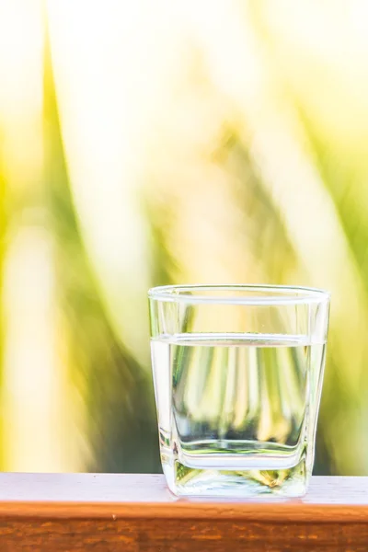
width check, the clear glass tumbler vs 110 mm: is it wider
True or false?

False

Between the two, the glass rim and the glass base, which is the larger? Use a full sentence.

Measured along its longest side, the larger of the glass rim and the glass base is the glass rim.

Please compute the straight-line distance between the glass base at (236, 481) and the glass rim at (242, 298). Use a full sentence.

The estimated distance from the glass rim at (242, 298) to the glass base at (236, 481) is 79 mm.

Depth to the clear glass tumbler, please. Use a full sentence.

The camera sees the clear glass tumbler at a depth of 450 mm.

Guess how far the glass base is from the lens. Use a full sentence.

The camera sees the glass base at a depth of 452 mm.

